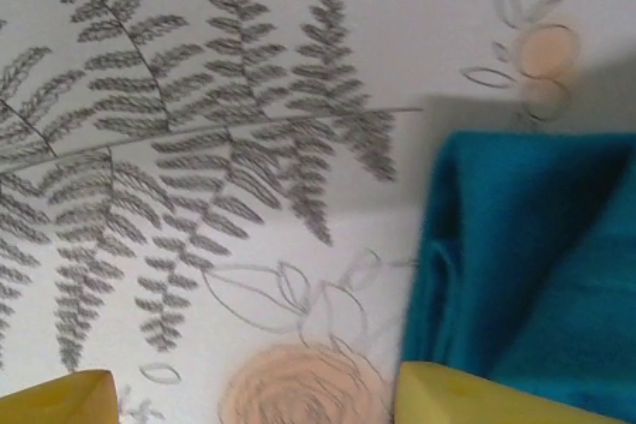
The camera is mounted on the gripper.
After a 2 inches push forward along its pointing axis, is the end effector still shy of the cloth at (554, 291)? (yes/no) no
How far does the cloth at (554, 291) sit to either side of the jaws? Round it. 2 inches to the right
